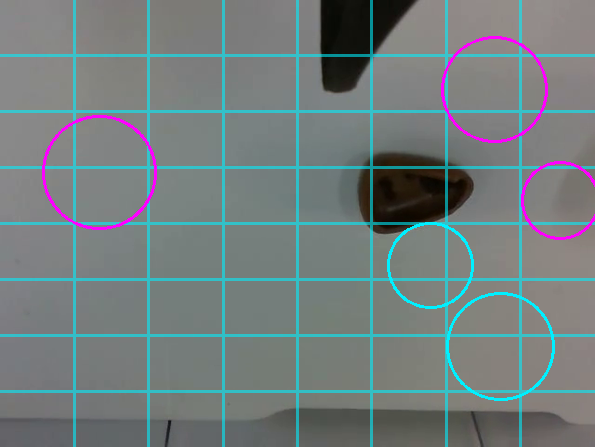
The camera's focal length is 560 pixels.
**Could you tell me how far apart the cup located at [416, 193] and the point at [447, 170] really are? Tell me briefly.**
Estimated: 34 millimeters.

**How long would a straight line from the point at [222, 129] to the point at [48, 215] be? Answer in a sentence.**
I get 178 millimeters.

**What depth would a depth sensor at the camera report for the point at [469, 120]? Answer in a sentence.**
I'd estimate 453 millimeters.

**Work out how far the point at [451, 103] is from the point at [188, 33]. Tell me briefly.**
205 millimeters or so.

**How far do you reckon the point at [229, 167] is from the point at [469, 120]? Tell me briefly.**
Straight line: 198 millimeters.

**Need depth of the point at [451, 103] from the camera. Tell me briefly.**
Close to 443 millimeters.

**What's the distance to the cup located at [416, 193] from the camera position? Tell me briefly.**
484 millimeters from the camera.

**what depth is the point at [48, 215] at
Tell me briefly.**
Maybe 497 millimeters.

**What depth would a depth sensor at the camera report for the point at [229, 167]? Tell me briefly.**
472 millimeters or so.

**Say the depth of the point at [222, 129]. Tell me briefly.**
About 449 millimeters from the camera.

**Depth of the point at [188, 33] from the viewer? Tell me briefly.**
About 398 millimeters from the camera.

